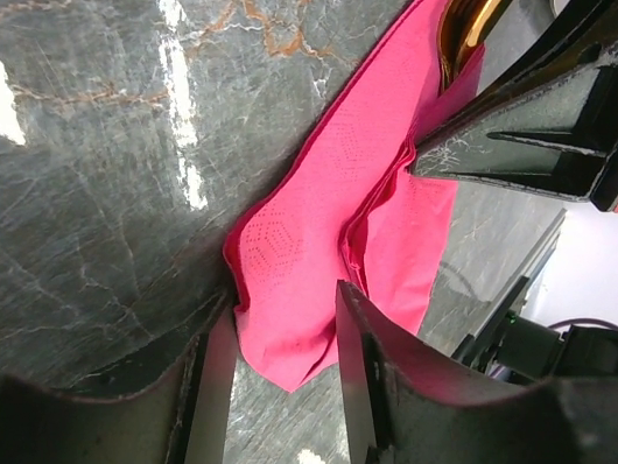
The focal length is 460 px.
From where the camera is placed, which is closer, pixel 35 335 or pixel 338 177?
pixel 35 335

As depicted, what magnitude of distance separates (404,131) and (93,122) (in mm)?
139

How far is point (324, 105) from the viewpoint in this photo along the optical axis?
0.161 meters

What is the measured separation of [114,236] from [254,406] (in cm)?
10.8

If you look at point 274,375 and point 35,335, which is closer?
point 35,335

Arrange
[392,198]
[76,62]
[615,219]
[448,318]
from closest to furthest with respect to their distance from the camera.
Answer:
1. [76,62]
2. [392,198]
3. [448,318]
4. [615,219]

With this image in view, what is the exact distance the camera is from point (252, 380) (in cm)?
17.9

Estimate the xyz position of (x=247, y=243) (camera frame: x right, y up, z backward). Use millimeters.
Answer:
(-20, -4, -145)

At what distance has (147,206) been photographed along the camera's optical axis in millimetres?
115

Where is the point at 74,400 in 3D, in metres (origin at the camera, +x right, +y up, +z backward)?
(-0.022, -0.016, -0.042)

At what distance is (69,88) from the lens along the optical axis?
9.1 cm

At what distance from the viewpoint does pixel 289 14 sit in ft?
0.439

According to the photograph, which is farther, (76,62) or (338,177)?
(338,177)

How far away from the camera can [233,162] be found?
13.5 centimetres

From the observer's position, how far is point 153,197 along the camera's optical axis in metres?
0.116

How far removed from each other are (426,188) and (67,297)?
0.565 feet

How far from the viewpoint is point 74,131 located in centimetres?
9.5

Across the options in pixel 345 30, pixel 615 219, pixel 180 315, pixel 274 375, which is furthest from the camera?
pixel 615 219

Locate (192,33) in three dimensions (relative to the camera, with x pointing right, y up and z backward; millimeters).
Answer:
(-28, 48, -110)

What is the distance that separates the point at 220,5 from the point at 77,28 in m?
0.038

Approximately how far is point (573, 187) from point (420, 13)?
0.107m

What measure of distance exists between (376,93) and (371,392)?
0.125m

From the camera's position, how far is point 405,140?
208 mm
